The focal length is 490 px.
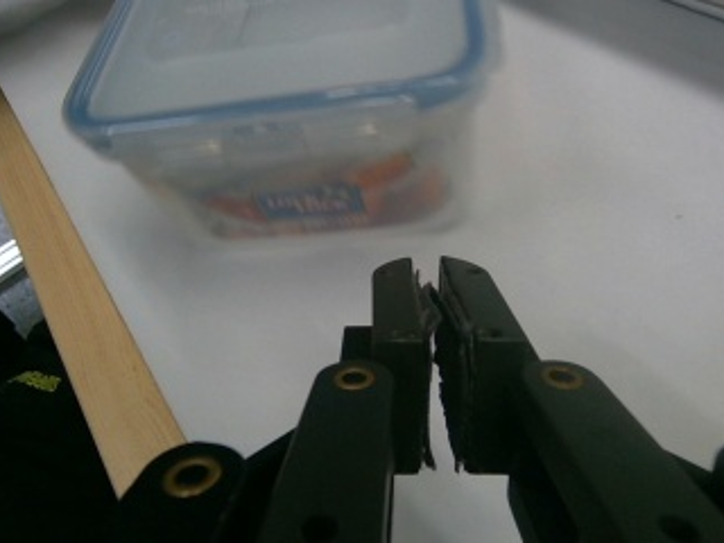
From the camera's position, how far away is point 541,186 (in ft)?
0.593

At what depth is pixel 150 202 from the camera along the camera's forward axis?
217mm

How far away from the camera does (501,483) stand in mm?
134

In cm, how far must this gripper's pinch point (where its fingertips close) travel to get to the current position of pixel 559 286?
7.0

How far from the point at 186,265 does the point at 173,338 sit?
0.031 meters

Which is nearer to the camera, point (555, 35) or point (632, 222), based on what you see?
point (632, 222)

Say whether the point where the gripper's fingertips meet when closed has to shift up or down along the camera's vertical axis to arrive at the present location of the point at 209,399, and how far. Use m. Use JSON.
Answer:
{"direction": "down", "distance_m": 0.036}

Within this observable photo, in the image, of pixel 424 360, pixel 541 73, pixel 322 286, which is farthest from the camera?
pixel 541 73

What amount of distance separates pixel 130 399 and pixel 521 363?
162 mm

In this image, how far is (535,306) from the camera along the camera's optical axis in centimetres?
15.7

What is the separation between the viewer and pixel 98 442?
0.595ft

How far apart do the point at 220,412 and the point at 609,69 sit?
0.677 feet

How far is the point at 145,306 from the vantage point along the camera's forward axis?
0.189 meters

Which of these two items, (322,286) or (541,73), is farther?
(541,73)

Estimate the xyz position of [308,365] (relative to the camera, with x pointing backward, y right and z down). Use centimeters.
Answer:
(-16.4, -1.7, 3.1)

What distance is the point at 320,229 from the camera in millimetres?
191

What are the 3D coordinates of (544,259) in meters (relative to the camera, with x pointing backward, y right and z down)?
(-0.165, 0.062, -0.004)

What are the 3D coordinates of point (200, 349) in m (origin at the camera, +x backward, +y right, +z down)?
(-0.175, -0.056, 0.027)

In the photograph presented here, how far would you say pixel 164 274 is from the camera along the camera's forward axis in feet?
0.640

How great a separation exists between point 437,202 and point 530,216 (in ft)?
0.113

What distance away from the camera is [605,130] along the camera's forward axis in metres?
0.188

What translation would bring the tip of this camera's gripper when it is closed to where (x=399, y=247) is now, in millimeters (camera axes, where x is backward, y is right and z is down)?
(-68, 0, -15)

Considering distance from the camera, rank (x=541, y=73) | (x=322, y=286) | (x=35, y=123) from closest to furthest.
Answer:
(x=322, y=286) < (x=541, y=73) < (x=35, y=123)

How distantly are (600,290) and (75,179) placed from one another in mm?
229

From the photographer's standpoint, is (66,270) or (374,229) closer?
(374,229)

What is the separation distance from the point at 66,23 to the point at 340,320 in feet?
0.940

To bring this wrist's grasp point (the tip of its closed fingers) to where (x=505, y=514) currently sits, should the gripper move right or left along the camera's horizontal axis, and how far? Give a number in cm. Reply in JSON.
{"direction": "right", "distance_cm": 2.5}
